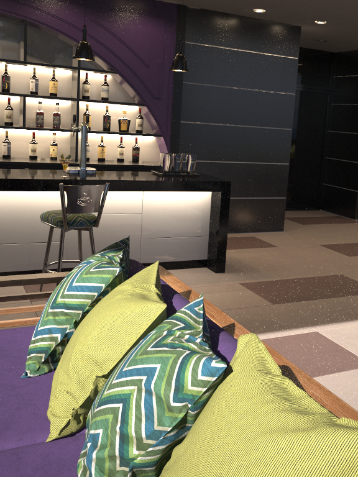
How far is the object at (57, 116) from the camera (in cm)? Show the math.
Edges: (56, 102), (56, 129)
Real size ≈ 29.0 cm
Size in pixels = 129 − 102 = 27 px
Focal length ≈ 550 px
Distance = focal length × real size ÷ size in pixels = 550 × 29.0 ÷ 27 = 590.7 cm
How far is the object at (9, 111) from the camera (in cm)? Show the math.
Edges: (9, 97), (8, 126)
Real size ≈ 30.6 cm
Size in pixels = √((9 − 8)² + (126 − 97)²) = 29 px
Distance = focal length × real size ÷ size in pixels = 550 × 30.6 ÷ 29 = 580.3 cm
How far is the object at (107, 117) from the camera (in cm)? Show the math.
Edges: (107, 106), (106, 132)
Real size ≈ 29.4 cm
Size in pixels = √((107 − 106)² + (132 − 106)²) = 26 px
Distance = focal length × real size ÷ size in pixels = 550 × 29.4 ÷ 26 = 621.9 cm
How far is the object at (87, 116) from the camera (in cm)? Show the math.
Edges: (88, 104), (88, 131)
Real size ≈ 30.0 cm
Size in pixels = 131 − 104 = 27 px
Distance = focal length × real size ÷ size in pixels = 550 × 30.0 ÷ 27 = 611.1 cm
